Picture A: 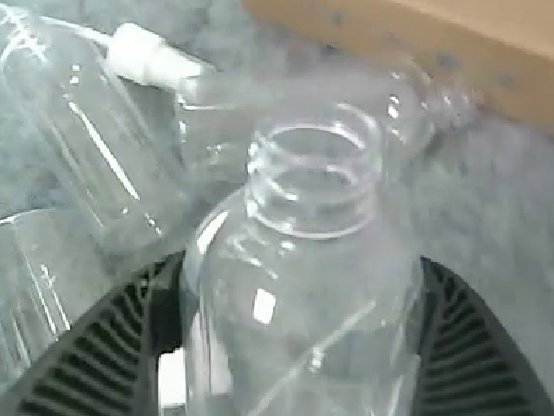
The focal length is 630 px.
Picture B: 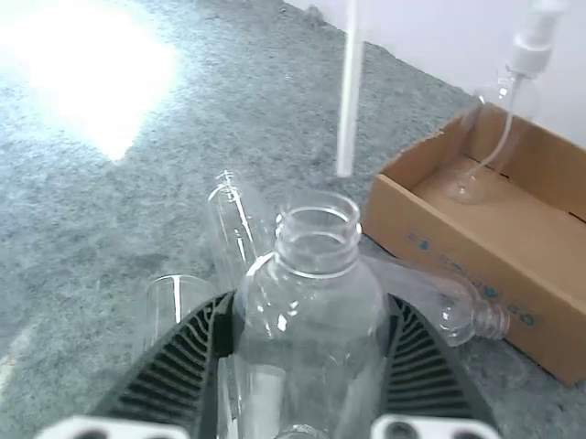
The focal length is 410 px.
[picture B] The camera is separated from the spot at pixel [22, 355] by 0.215m.
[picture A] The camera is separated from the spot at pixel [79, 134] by 0.289m.
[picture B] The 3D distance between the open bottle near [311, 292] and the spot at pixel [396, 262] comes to 0.181m.
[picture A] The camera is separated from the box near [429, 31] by 0.245m.
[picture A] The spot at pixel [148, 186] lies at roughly 0.281m from the camera.
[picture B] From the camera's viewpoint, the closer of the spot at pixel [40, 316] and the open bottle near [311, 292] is the open bottle near [311, 292].
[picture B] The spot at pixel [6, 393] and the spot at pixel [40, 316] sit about 0.042m from each other.
